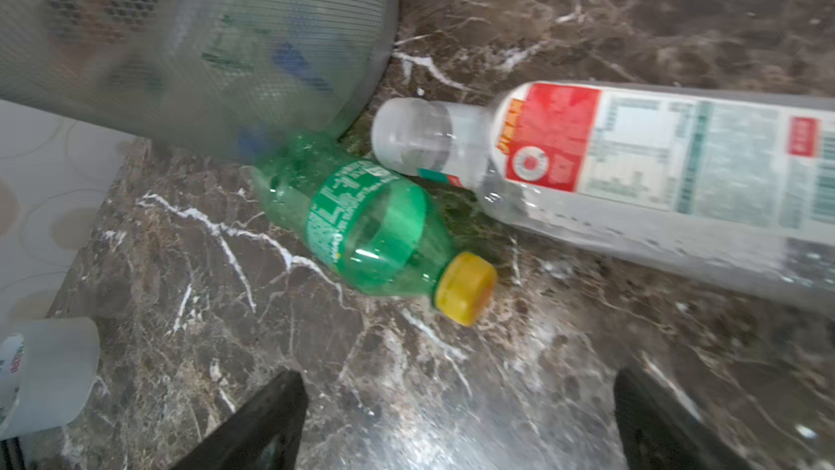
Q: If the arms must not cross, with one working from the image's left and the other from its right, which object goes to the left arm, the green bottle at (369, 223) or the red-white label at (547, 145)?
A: the green bottle
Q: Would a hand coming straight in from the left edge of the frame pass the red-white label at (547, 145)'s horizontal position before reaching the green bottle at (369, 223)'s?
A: no
